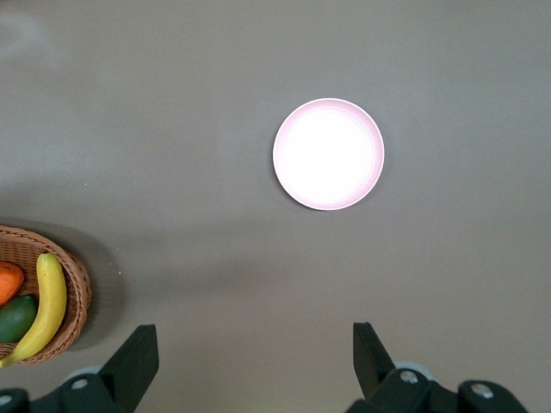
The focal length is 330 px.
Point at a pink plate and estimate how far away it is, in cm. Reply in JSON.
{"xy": [328, 146], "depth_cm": 60.0}
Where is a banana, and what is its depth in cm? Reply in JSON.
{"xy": [52, 288], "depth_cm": 58.3}
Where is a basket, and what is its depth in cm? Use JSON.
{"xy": [21, 245], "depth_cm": 61.0}
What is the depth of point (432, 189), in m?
0.618
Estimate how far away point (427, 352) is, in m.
0.652
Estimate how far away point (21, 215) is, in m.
0.626
